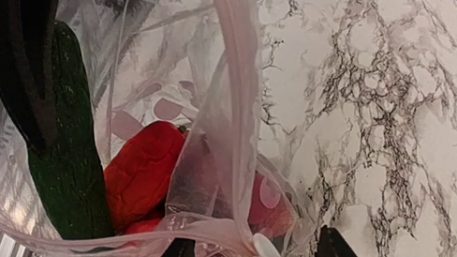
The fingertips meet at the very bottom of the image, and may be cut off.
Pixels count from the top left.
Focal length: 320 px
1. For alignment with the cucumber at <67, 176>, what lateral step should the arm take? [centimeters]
Left: 9.5 cm
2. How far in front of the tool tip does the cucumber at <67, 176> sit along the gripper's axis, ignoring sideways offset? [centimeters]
4.9 cm
